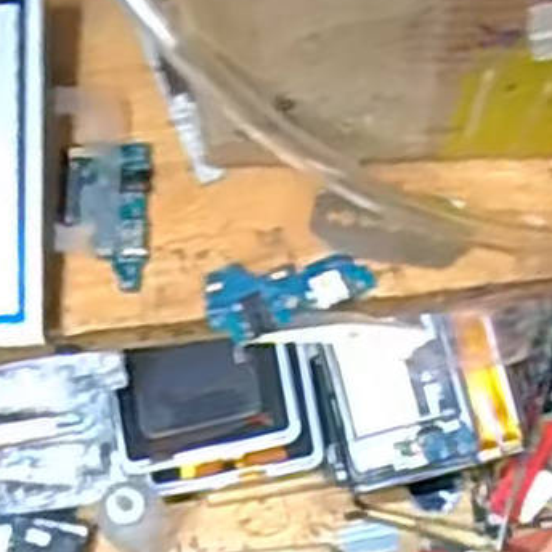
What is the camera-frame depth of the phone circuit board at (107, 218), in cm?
32.0
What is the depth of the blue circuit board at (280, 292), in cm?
31.5
